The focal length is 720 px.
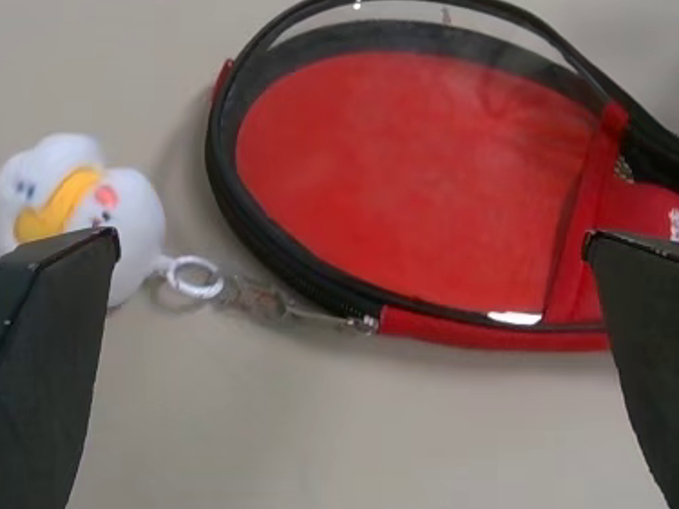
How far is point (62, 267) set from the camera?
80 millimetres

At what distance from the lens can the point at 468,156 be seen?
0.277 m

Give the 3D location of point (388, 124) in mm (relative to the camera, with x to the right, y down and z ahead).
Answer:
(19, -52, 283)

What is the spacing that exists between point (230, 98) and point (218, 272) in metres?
0.076

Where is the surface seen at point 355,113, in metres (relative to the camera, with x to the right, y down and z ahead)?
(0.006, -0.057, 0.285)

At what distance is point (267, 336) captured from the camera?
0.743ft

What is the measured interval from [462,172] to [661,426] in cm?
19.1

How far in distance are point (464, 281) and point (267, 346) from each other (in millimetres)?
68

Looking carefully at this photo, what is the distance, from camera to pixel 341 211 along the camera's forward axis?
252mm

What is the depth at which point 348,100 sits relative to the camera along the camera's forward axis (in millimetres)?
289

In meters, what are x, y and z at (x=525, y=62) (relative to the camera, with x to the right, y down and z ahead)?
(0.082, -0.085, 0.315)

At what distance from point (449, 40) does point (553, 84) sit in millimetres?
49

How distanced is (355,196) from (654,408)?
0.177 m

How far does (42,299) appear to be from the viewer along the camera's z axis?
7.3 cm

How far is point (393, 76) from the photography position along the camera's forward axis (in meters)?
0.300

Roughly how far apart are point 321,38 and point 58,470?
0.866 feet

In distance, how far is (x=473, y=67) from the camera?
1.014 feet

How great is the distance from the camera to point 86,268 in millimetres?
89
